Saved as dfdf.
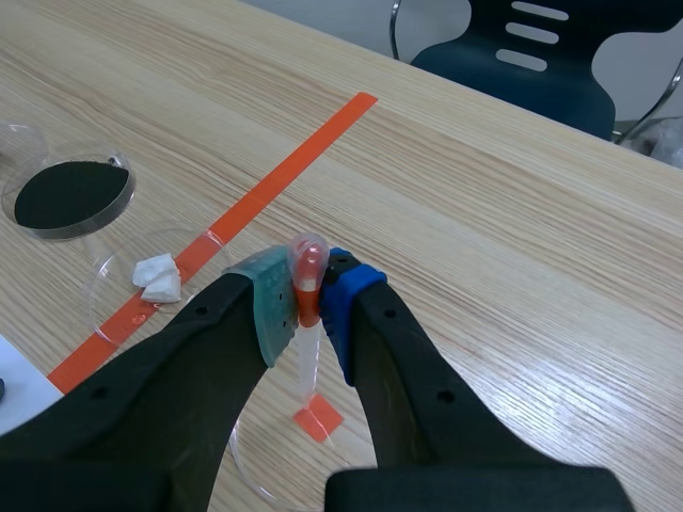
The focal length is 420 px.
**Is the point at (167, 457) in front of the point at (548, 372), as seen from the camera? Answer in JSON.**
{"value": true}

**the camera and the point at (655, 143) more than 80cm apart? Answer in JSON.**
{"value": true}

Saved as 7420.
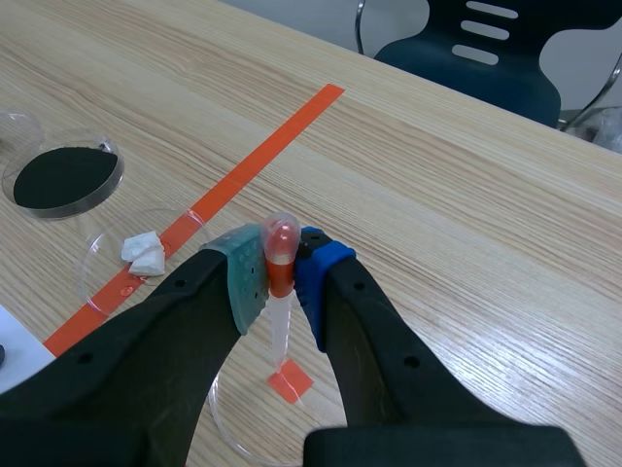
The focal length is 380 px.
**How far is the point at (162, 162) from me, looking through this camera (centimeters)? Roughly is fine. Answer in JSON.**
{"value_cm": 32}

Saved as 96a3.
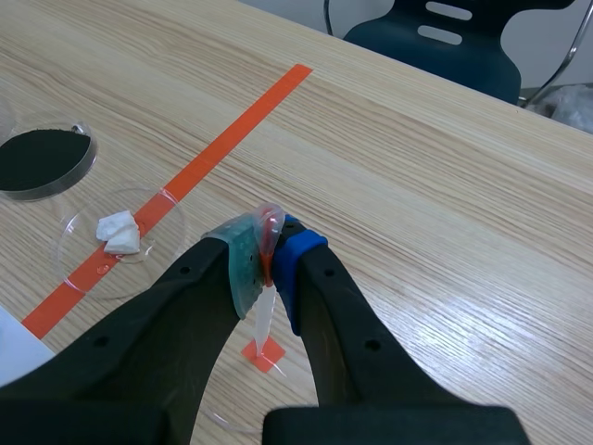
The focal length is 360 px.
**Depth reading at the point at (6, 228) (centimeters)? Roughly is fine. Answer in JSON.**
{"value_cm": 27}

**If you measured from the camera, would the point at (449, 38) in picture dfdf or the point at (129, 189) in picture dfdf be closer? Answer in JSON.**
{"value": "point at (129, 189) in picture dfdf"}

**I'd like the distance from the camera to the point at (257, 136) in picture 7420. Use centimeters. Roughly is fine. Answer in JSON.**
{"value_cm": 34}

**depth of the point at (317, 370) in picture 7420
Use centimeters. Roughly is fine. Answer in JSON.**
{"value_cm": 23}

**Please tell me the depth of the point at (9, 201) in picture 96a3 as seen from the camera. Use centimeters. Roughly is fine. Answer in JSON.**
{"value_cm": 28}

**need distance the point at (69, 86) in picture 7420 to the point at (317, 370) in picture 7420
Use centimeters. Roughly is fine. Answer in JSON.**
{"value_cm": 37}

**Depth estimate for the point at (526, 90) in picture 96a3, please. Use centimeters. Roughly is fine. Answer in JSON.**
{"value_cm": 99}

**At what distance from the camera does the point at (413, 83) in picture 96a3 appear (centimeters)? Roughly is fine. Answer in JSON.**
{"value_cm": 36}

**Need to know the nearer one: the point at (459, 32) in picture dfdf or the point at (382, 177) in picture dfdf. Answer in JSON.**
{"value": "point at (382, 177) in picture dfdf"}

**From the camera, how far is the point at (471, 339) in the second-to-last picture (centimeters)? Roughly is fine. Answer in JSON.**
{"value_cm": 24}

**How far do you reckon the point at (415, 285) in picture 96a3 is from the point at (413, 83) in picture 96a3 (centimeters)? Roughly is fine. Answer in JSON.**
{"value_cm": 21}

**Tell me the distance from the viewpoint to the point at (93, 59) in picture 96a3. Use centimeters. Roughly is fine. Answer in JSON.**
{"value_cm": 37}

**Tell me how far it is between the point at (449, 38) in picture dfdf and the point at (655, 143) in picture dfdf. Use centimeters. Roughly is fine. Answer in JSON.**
{"value_cm": 84}

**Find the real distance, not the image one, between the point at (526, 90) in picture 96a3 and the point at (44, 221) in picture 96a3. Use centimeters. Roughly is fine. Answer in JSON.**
{"value_cm": 114}

